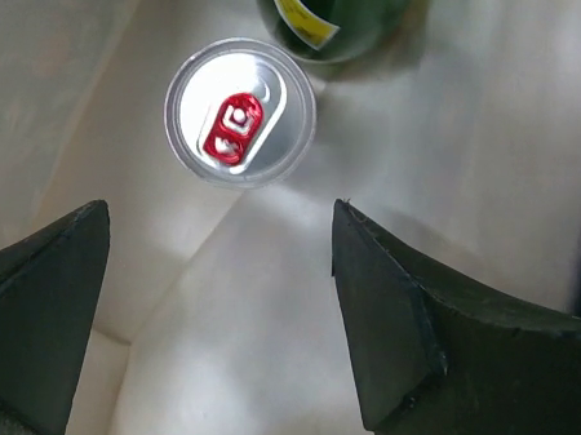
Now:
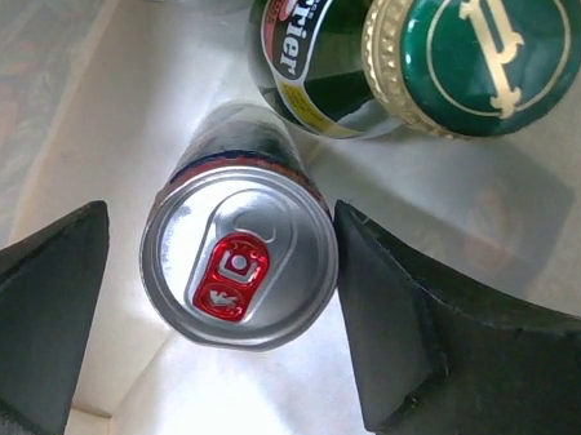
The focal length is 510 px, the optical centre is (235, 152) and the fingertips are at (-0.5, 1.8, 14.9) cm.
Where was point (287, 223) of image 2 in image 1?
[277, 86]
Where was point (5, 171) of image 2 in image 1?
[55, 100]
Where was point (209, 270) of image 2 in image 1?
[216, 122]
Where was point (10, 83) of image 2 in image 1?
[67, 16]
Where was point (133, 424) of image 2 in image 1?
[148, 351]
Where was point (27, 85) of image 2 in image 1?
[79, 25]
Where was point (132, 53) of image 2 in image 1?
[162, 21]
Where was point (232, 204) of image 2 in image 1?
[235, 70]
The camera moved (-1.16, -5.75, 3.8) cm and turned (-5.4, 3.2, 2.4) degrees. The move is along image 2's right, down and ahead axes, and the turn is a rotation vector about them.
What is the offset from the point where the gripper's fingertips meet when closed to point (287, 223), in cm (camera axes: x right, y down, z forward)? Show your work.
Same point in image 1: (277, 86)
Lens distortion: small
Without the rotation = (277, 86) rotated by (5.4, -3.2, -2.4) degrees = (245, 36)
Disparity in y = 36 - 223 = -187 px
Pixels from centre = 36 - 152 = -116 px
Depth = (focal length · move down - pixels from centre · move ahead) / disparity = (510 · (-5.75) - (-116) · 3.8) / (-187) = (-2932.5 - (-440.8)) / (-187) = -2491.7 / (-187) = 13.3 cm
Right of the camera = (x - centre x) · depth / focal length = (287 - 235) · 13.3 / 510 = 1.4 cm
Down from the camera = (y - centre y) · depth / focal length = (223 - 152) · 13.3 / 510 = 1.9 cm
From the fingertips = (right, down, depth) - fingertips = (1.4, 1.9, 13.3) - (-0.5, 1.8, 14.9) = (1.9, 0.1, -1.6) cm
Between the fingers? maybe
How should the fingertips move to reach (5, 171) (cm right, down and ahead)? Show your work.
Same point in image 1: (55, 100)
Lens distortion: small
Without the rotation = (55, 100) rotated by (5.4, -3.2, -2.4) degrees = (16, 58)
Disparity in y = 58 - 171 = -113 px
Pixels from centre = 58 - 152 = -94 px
Depth = (focal length · move down - pixels from centre · move ahead) / disparity = (510 · (-5.75) - (-94) · 3.8) / (-113) = (-2932.5 - (-357.2)) / (-113) = -2575.3 / (-113) = 22.8 cm
Right of the camera = (x - centre x) · depth / focal length = (5 - 235) · 22.8 / 510 = -10.3 cm
Down from the camera = (y - centre y) · depth / focal length = (171 - 152) · 22.8 / 510 = 0.8 cm
From the fingertips = (right, down, depth) - fingertips = (-10.3, 0.8, 22.8) - (-0.5, 1.8, 14.9) = (-9.8, -1.0, 7.9) cm
Between the fingers? no
